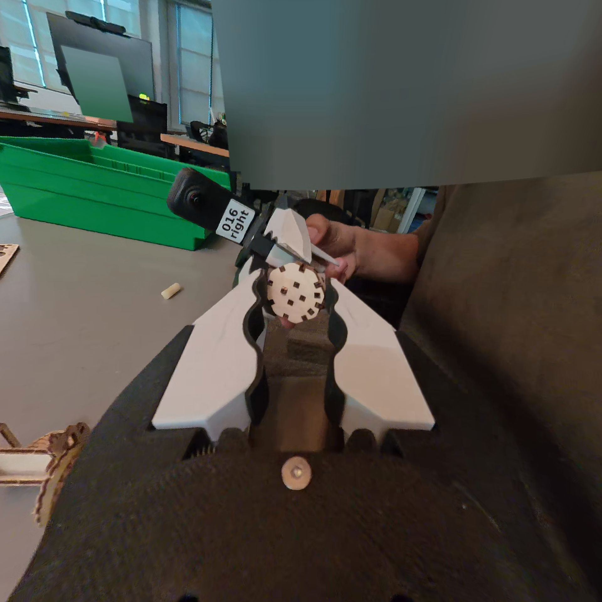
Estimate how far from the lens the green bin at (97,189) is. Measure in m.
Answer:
about 0.357 m
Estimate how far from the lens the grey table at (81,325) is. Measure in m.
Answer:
about 0.232 m
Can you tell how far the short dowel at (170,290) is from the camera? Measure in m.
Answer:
about 0.295 m
